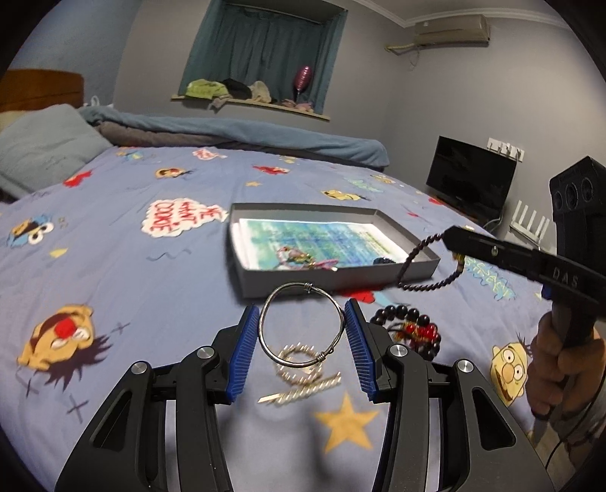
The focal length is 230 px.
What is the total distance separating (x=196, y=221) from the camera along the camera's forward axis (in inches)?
13.78

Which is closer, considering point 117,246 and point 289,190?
point 117,246

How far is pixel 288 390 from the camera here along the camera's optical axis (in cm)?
15.0

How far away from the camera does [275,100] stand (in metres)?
2.292

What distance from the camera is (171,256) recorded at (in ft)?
0.846

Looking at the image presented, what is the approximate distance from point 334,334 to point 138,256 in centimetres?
24.8

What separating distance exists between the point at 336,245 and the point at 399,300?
13.8 centimetres

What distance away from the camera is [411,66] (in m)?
1.736

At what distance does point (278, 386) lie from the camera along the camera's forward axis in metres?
0.153

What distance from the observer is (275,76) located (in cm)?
224.4

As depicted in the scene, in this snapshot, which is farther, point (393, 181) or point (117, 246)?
point (393, 181)

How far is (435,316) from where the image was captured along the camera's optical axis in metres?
0.251

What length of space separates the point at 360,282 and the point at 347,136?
2.492 m

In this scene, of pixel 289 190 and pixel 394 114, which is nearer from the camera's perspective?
pixel 289 190

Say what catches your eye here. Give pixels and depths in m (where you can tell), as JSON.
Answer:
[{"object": "silver bangle", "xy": [264, 333]}, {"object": "grey box", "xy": [242, 274], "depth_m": 0.216}, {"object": "dark monitor", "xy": [470, 177], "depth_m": 1.274}, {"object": "rolled blue blanket", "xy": [235, 130], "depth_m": 1.009}]

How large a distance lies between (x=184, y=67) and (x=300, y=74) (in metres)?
1.372

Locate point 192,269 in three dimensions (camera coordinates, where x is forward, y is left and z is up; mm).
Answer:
(249, 128, -22)

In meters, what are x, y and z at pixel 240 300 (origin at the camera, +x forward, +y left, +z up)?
(0.228, 0.063, -0.052)
